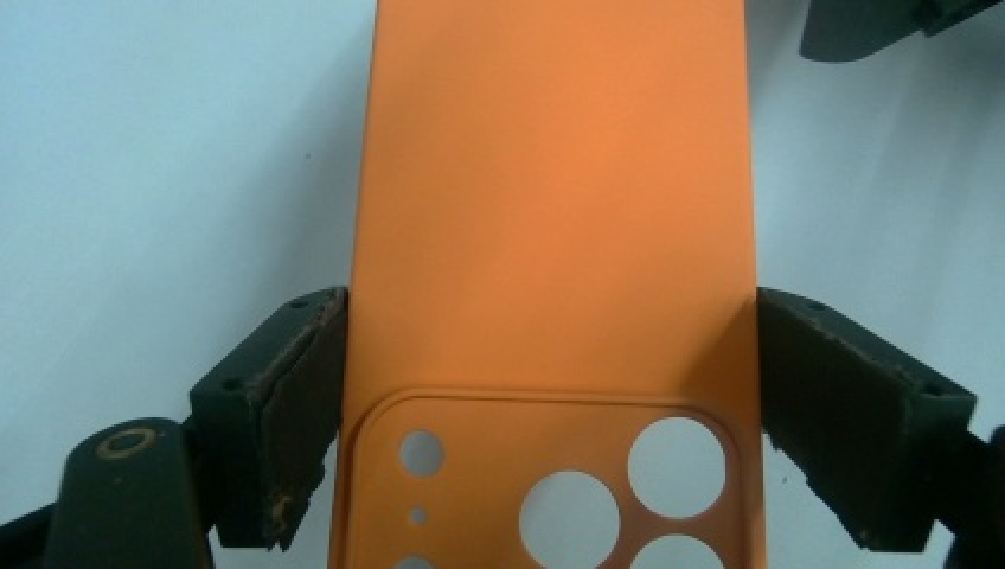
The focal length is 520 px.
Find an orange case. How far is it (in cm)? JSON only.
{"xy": [553, 323], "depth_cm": 8.2}
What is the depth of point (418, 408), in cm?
8.0
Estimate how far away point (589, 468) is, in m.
0.079
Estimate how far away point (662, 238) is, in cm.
8.5
